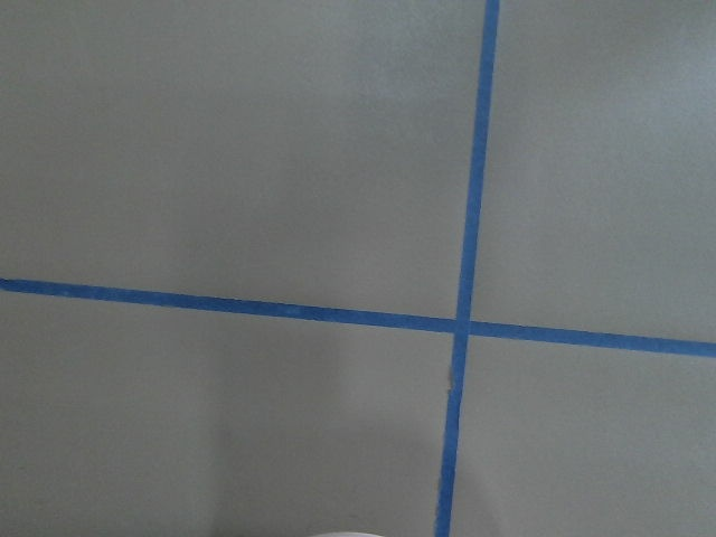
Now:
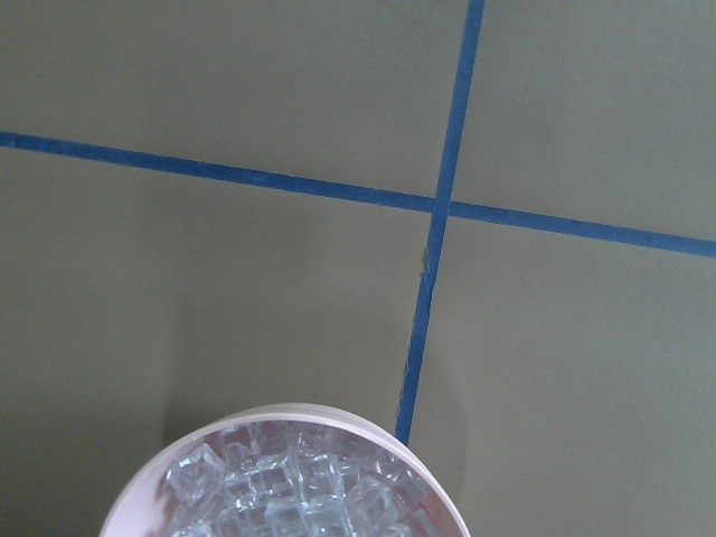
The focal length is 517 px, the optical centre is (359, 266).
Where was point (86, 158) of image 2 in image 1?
[133, 302]
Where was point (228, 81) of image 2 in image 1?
[260, 225]
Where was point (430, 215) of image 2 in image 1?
[452, 335]
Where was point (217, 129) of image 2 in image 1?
[251, 269]
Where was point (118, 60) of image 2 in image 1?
[160, 214]
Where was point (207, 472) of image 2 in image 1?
out of view
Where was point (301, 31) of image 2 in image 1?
[323, 178]
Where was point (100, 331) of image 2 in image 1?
[147, 463]
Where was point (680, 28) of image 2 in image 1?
[665, 153]
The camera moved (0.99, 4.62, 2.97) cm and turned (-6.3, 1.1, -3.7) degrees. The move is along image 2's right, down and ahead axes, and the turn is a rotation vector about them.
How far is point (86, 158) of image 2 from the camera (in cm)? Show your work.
In image 1: (133, 302)
Lens distortion: small
Without the rotation = (133, 302) rotated by (6.3, -1.1, 3.7) degrees = (121, 230)
Disparity in y = 230 - 158 = 72 px
Pixels from centre = 230 - 266 = -36 px
Depth = (focal length × move down - pixels from centre × move ahead) / disparity = (517 × 4.62 - (-36) × 2.97) / 72 = (2388.54 - (-106.92)) / 72 = 2495.46 / 72 = 34.7 cm
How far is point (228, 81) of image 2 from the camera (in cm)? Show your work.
In image 1: (260, 225)
Lens distortion: small
Without the rotation = (260, 225) rotated by (6.3, -1.1, 3.7) degrees = (253, 160)
Disparity in y = 160 - 81 = 79 px
Pixels from centre = 160 - 266 = -106 px
Depth = (focal length × move down - pixels from centre × move ahead) / disparity = (517 × 4.62 - (-106) × 2.97) / 79 = (2388.54 - (-314.82)) / 79 = 2703.36 / 79 = 34.2 cm
